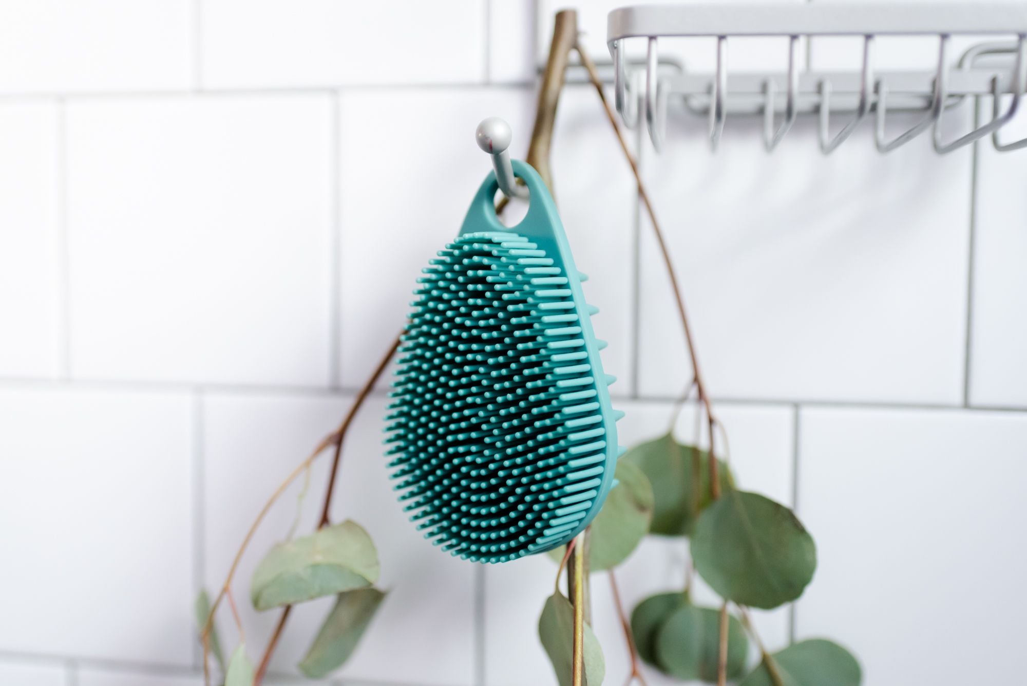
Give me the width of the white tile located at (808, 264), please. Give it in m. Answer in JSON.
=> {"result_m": 0.141}
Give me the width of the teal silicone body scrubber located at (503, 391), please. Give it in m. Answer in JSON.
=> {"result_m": 0.072}
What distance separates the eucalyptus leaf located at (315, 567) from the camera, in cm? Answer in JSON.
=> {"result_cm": 36.3}
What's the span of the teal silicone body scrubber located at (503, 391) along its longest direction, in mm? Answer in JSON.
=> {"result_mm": 135}
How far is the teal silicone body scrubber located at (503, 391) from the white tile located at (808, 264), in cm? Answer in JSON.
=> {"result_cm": 17.1}
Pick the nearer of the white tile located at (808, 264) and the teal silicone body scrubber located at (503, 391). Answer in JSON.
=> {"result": "teal silicone body scrubber"}
